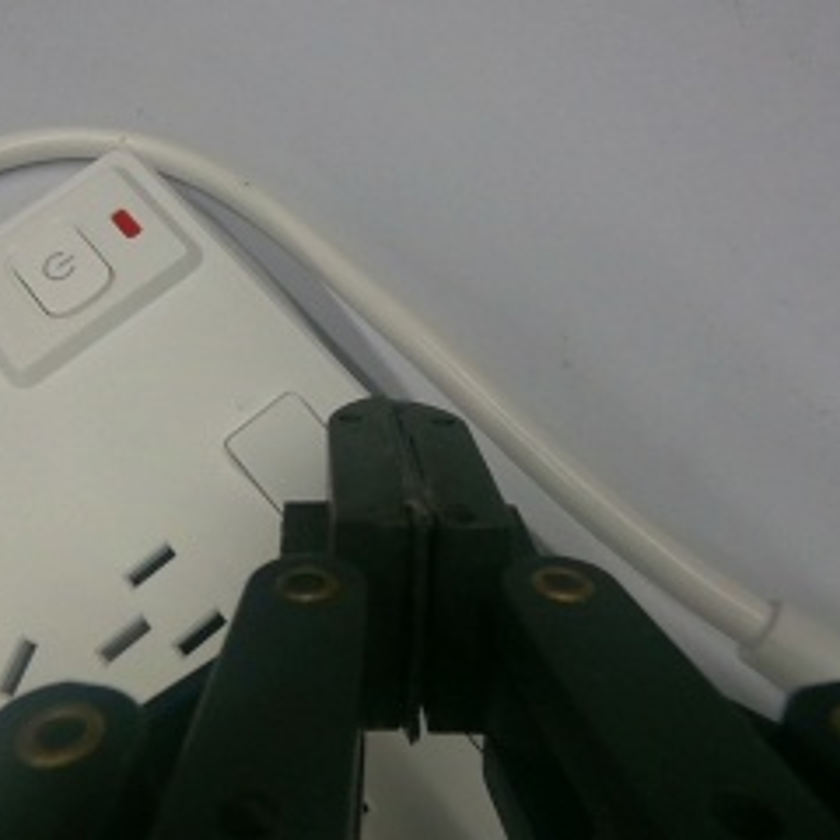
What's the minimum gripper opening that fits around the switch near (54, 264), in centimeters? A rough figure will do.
1 centimeter.
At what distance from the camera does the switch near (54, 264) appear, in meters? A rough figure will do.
0.13 meters.
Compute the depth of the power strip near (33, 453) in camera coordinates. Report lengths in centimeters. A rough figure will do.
12 centimeters.
